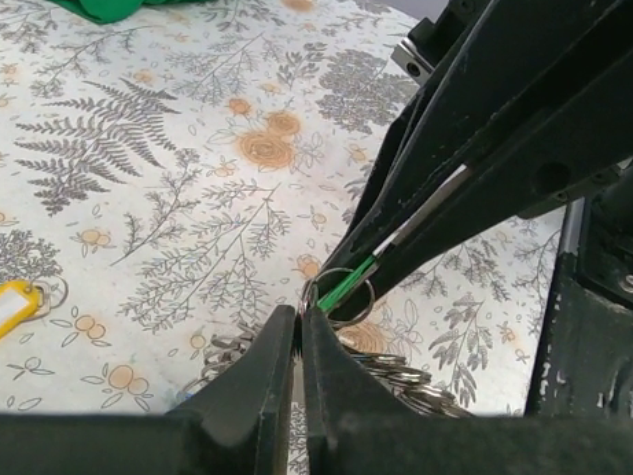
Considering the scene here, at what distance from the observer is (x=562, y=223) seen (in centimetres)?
45.2

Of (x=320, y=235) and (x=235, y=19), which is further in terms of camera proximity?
(x=235, y=19)

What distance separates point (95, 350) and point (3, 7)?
34.6 cm

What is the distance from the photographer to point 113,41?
45.5 centimetres

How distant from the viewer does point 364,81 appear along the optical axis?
524mm

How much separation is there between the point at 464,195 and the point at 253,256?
211 mm

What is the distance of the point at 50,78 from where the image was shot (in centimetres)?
39.8

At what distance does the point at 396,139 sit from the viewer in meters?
0.19

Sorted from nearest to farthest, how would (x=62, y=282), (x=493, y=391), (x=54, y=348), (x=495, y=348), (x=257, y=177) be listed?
1. (x=54, y=348)
2. (x=62, y=282)
3. (x=493, y=391)
4. (x=495, y=348)
5. (x=257, y=177)

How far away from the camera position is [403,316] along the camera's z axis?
33.2 cm

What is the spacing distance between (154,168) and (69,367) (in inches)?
6.11

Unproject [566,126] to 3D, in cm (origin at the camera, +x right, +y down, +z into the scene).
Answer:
(5.7, -2.5, 12.2)

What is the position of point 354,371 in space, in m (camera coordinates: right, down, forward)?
(0.007, 0.024, 0.097)

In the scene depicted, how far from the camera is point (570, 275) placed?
0.40 meters

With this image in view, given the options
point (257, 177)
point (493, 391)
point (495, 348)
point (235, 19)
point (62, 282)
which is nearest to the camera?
point (62, 282)

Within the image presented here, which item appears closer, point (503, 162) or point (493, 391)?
point (503, 162)

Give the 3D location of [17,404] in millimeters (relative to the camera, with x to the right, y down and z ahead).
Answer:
(-135, 75, 235)

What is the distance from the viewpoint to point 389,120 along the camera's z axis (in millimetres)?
487

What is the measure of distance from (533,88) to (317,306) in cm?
7.6

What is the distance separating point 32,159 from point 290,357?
29.4cm

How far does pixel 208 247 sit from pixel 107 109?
0.15m

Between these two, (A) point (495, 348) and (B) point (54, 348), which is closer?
(B) point (54, 348)

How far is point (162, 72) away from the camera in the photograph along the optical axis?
0.44 m
